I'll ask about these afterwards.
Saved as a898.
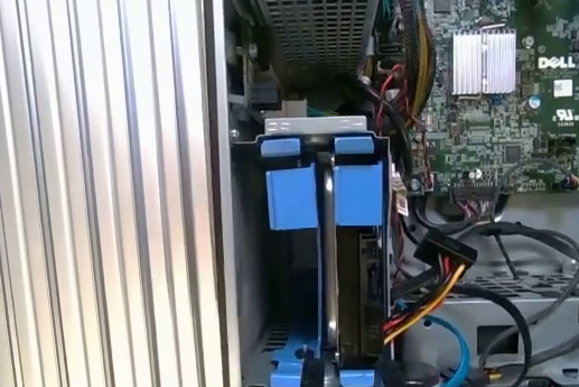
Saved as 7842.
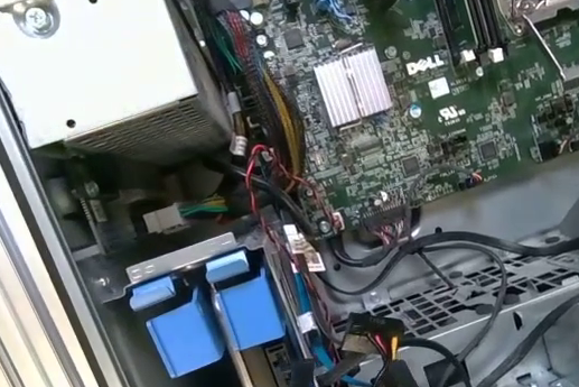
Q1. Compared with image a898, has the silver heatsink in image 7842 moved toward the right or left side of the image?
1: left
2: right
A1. 1: left

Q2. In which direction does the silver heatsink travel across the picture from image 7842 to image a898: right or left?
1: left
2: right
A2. 2: right

